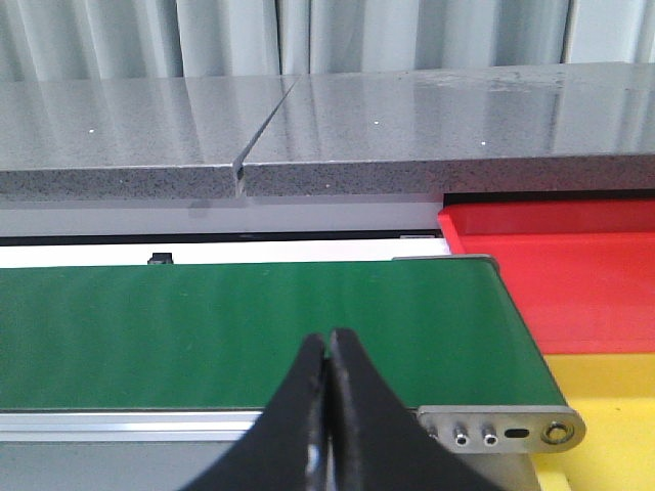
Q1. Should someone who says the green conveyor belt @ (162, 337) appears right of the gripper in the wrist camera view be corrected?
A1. yes

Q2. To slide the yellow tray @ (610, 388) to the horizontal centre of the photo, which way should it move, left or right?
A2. left

